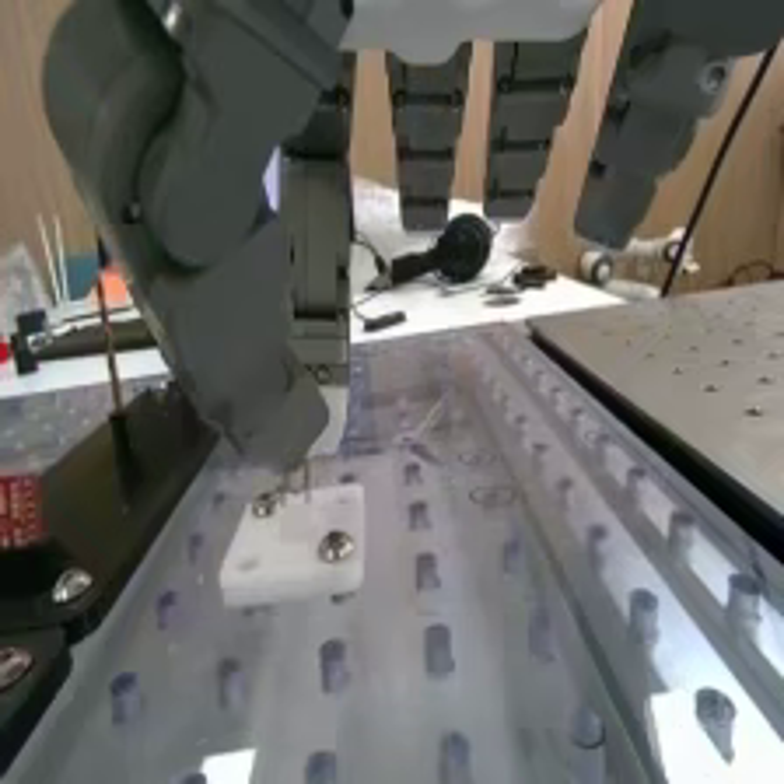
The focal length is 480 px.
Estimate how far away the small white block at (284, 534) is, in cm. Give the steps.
True span ≈ 3.9 cm
Opposite edges: (231, 539), (360, 528)
Span in pixels = √((360 - 231)² + (539 - 528)²) = 129 px
Distance from the camera = focal length × true span / span in pixels = 480 × 3.9 / 129 = 14.5 cm
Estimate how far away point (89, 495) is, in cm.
18.4
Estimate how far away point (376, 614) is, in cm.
12.4
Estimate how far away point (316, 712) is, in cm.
10.1
